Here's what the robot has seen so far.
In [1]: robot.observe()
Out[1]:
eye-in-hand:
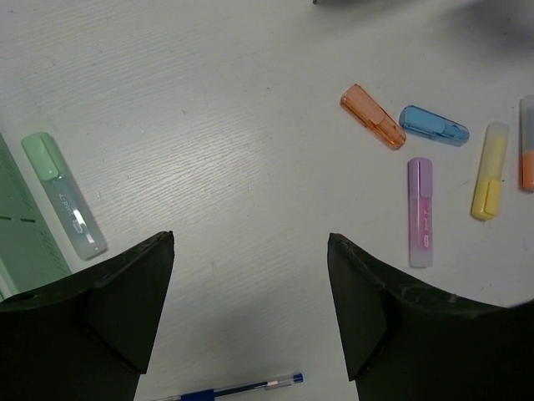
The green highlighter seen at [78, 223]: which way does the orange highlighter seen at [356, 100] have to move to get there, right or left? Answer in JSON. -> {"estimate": "left"}
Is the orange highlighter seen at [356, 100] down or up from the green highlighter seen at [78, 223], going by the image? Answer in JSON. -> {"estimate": "up"}
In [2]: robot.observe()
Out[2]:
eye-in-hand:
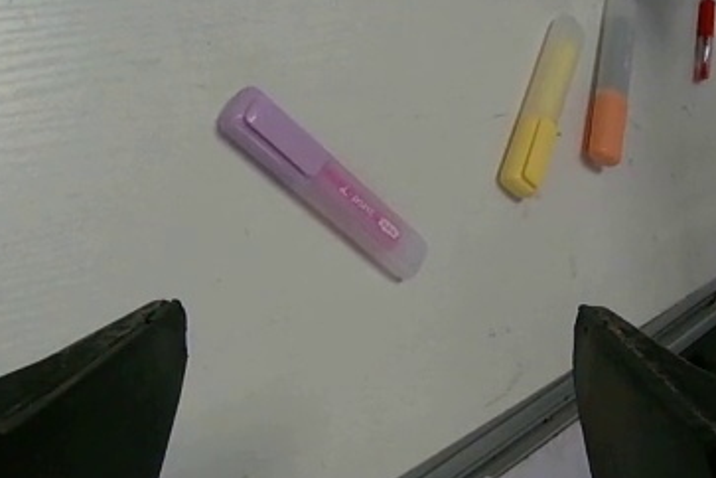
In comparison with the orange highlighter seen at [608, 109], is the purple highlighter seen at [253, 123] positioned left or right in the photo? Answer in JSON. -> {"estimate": "left"}
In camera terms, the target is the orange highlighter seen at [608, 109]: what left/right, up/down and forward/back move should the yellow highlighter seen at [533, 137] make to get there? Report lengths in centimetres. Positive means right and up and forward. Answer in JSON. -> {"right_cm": 5.4, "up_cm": 2.3, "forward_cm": 4.5}
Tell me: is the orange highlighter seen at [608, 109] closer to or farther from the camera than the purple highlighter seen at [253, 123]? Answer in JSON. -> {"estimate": "farther"}
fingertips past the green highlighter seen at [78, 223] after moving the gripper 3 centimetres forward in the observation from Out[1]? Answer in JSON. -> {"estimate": false}
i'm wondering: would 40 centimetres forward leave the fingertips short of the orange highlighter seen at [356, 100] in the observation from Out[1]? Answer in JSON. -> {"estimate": false}
